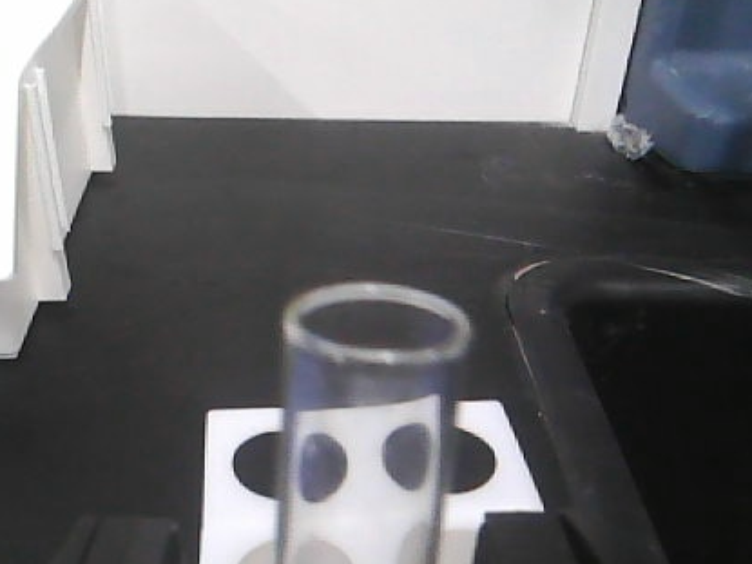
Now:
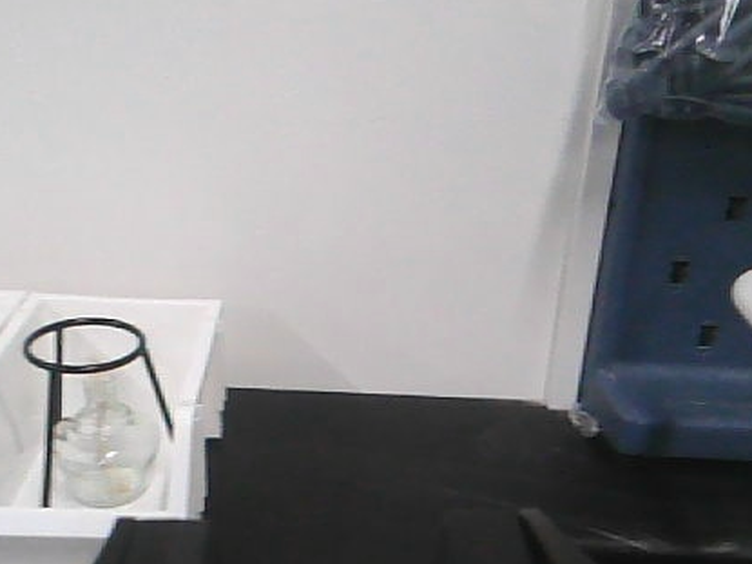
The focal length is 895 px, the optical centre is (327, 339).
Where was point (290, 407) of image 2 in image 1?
[218, 135]
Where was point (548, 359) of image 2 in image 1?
[577, 59]
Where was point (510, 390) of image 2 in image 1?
[523, 108]
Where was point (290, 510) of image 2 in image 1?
[210, 258]
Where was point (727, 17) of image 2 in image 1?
out of view
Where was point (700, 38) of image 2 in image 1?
out of view
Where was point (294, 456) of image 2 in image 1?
[220, 192]
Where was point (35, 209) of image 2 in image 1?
out of view
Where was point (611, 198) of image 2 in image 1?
out of view
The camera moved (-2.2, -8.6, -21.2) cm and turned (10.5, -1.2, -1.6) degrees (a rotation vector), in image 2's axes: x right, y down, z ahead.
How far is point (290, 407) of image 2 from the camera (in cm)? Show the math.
Same point in image 1: (218, 135)
Lens distortion: small
With the camera's turn undone = (218, 135) rotated by (-10.5, 1.2, 1.6) degrees = (243, 300)
Disparity in y = 300 − 407 = -107 px
Pixels from centre = 300 − 339 = -39 px
Depth = (focal length × move down − pixels from centre × move ahead) ÷ disparity = (895 × (-8.6) − (-39) × (-21.2)) ÷ (-107) = (-7697 − 826.8) ÷ (-107) = -8523.8 ÷ (-107) = 79.7 cm
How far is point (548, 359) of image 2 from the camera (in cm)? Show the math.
Same point in image 1: (577, 59)
Lens distortion: small
With the camera's turn undone = (577, 59) rotated by (-10.5, 1.2, 1.6) degrees = (593, 237)
Disparity in y = 237 − 359 = -122 px
Pixels from centre = 237 − 339 = -102 px
Depth = (focal length × move down − pixels from centre × move ahead) ÷ disparity = (895 × (-8.6) − (-102) × (-21.2)) ÷ (-122) = (-7697 − 2162.4) ÷ (-122) = -9859.4 ÷ (-122) = 80.8 cm
